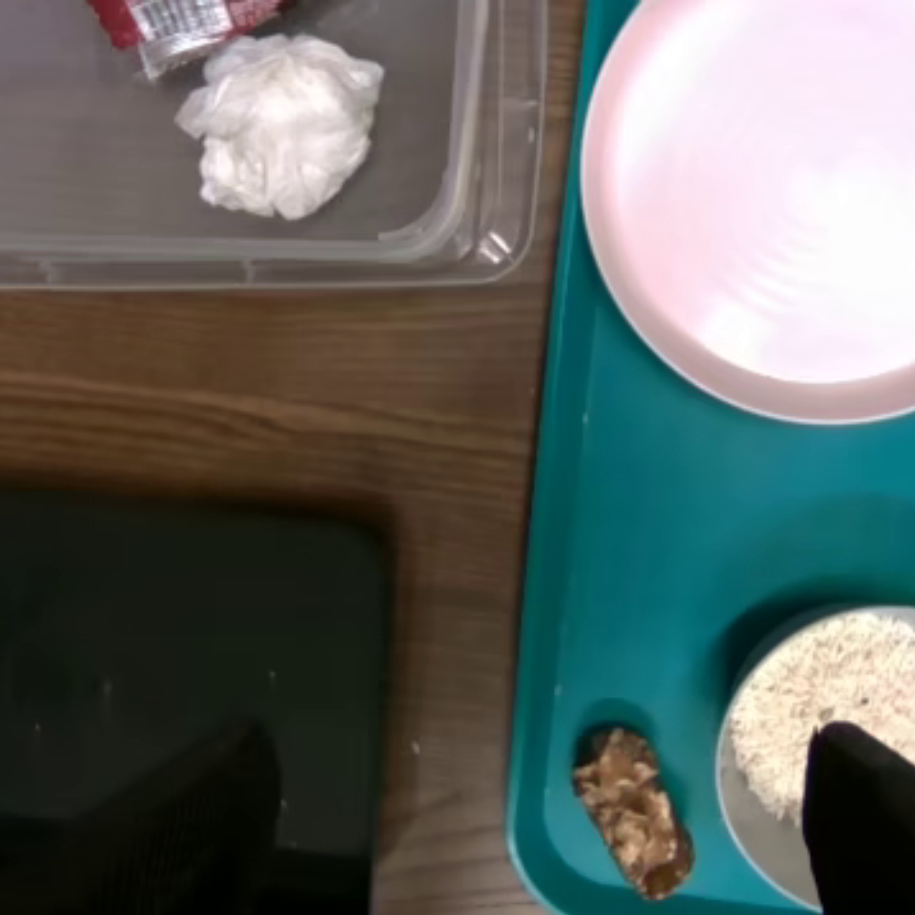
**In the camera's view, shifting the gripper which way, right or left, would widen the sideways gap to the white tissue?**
Right

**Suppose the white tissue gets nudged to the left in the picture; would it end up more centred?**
No

